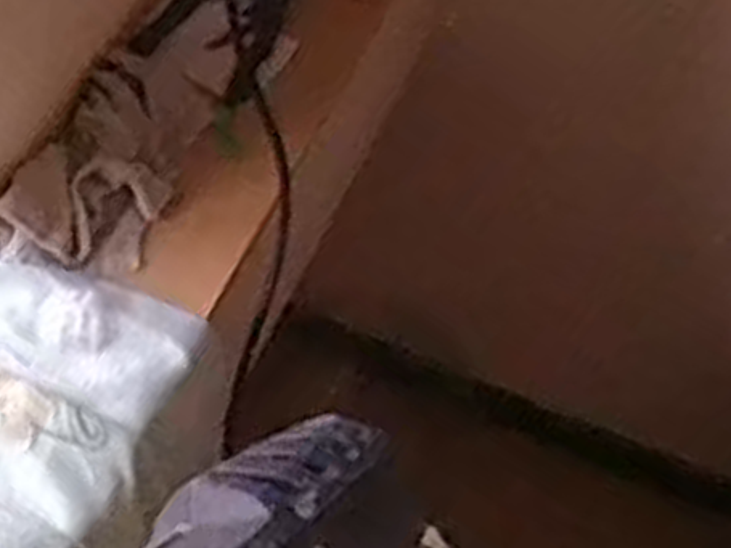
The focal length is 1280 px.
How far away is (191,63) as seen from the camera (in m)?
0.896

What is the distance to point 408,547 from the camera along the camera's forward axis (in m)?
0.294

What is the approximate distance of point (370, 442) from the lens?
30.4 centimetres

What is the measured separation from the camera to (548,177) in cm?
158.3

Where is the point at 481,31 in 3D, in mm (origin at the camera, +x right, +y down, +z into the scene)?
(115, -260, 1466)

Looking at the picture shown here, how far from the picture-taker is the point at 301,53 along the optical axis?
3.125 feet

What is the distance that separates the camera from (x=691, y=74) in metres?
1.450

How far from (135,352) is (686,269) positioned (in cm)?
93.8

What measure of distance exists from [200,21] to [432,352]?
90.9cm

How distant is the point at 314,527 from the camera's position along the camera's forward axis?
0.908 ft

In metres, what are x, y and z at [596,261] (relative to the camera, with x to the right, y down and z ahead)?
(0.263, -0.013, 1.636)

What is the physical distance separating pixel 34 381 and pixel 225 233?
0.168m

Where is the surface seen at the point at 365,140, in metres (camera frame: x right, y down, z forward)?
(-0.003, -0.099, 0.986)

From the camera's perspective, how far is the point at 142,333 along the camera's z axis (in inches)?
30.84

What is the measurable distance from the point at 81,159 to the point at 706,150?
847 mm

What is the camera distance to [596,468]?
63.42 inches

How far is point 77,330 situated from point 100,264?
57mm
